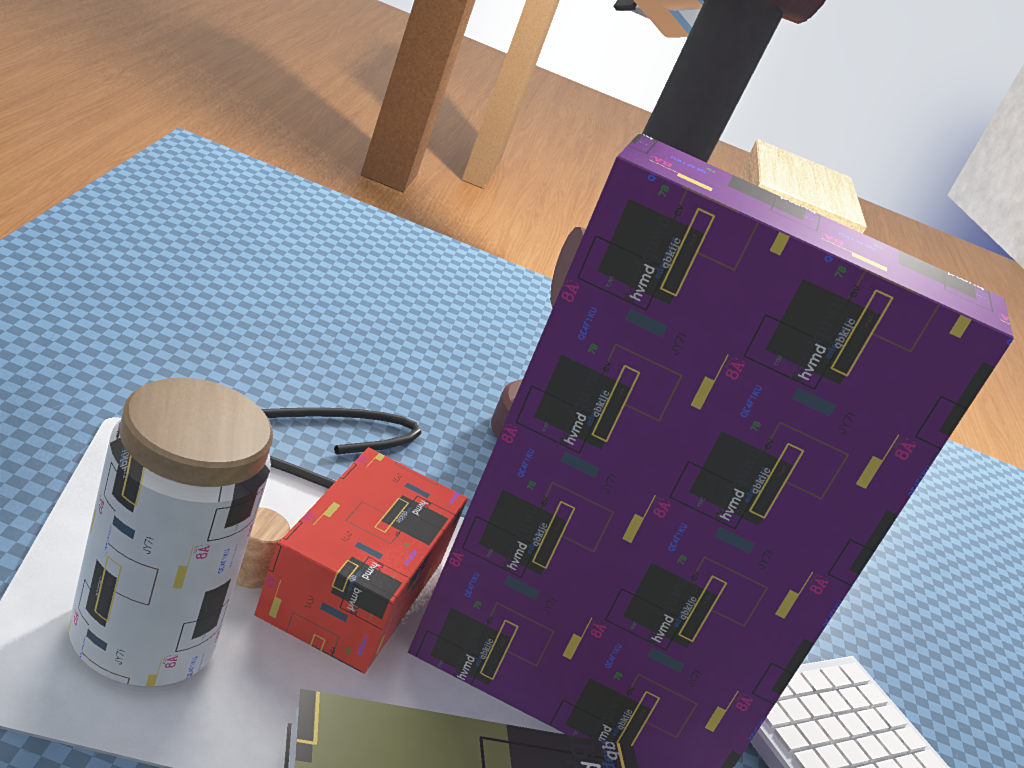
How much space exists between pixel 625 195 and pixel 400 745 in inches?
11.77

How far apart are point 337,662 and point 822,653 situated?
14.53 inches

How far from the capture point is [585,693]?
67.1 cm

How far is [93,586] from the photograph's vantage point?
0.583m

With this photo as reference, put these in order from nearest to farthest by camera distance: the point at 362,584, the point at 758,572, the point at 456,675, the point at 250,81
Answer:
the point at 758,572, the point at 362,584, the point at 456,675, the point at 250,81

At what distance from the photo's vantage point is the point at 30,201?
2566mm

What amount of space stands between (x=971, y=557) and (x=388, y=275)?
58.8cm

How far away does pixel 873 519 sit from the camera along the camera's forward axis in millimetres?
576

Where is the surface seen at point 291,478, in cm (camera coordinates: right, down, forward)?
(-15.0, 6.4, 79.9)

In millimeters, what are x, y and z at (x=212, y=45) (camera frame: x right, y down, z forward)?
(-972, -1098, 3812)

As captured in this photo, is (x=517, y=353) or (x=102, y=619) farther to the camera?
(x=517, y=353)

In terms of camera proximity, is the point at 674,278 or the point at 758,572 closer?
the point at 674,278

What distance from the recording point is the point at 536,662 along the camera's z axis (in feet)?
2.206

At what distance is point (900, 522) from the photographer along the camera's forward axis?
41.50 inches

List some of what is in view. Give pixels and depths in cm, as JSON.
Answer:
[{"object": "jar", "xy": [169, 530], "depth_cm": 55.2}]

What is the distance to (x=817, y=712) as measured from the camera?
0.758 m

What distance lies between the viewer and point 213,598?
59.2 centimetres

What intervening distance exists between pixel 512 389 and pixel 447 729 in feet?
1.196
